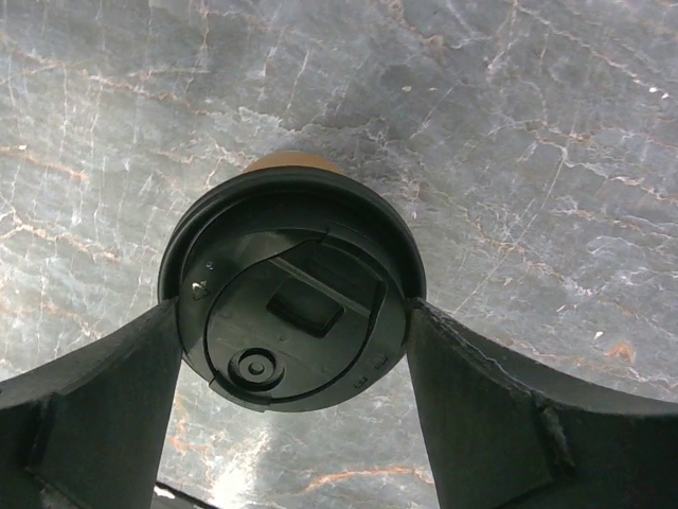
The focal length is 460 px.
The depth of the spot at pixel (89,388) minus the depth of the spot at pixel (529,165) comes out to -16 centimeters.
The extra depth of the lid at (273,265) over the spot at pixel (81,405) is 6 centimeters.
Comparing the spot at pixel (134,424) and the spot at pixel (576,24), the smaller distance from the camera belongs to the spot at pixel (134,424).
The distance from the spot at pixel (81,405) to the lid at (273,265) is 7 centimeters.
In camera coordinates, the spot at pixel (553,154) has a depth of 23 centimeters.
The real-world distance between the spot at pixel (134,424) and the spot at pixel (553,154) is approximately 22 centimeters.
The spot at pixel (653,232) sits 26 centimeters from the camera.
